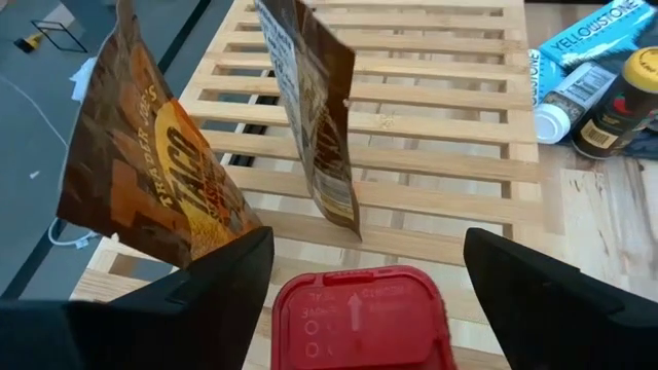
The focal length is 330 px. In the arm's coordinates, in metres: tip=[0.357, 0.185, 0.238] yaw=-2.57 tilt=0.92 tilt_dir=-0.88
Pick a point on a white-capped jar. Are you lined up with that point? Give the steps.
White-capped jar: at (564, 103)
Spot straight below the gripper: (373, 300)
Error right in the picture ≈ 0.214 m
Error up in the picture ≈ 0.225 m
Picture right, in the arm's axes = (cos(yaw), sin(yaw)) = (cos(-2.57), sin(-2.57)) = (-0.841, -0.541)
Picture up, in the arm's axes = (-sin(yaw), cos(yaw)) = (0.541, -0.841)
Move = error right × picture right + error up × picture up = 0.214 × (-0.841, -0.541) + 0.225 × (0.541, -0.841) = (-0.058, -0.305) m
Target = tip + move = (0.357, 0.185) + (-0.058, -0.305) = (0.299, -0.120) m
Distance to move = √((-0.058)² + (-0.305)²) = 0.310 m
Lined up (within 0.02 m)? 0.310 ≥ 0.02, so no
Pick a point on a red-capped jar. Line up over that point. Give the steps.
Red-capped jar: at (359, 316)
Spot straight below the gripper: (373, 300)
Error right in the picture ≈ -0.001 m
Error up in the picture ≈ -0.024 m
Picture right, in the arm's axes = (cos(yaw), sin(yaw)) = (cos(-2.57), sin(-2.57)) = (-0.841, -0.541)
Picture up, in the arm's axes = (-sin(yaw), cos(yaw)) = (0.541, -0.841)
Move = error right × picture right + error up × picture up = -0.001 × (-0.841, -0.541) + (-0.024) × (0.541, -0.841) = (-0.012, 0.021) m
Target = tip + move = (0.357, 0.185) + (-0.012, 0.021) = (0.345, 0.206) m
Distance to move = √((-0.012)² + 0.021²) = 0.024 m
Lined up before moving (within 0.02 m)? 0.024 ≥ 0.02, so no
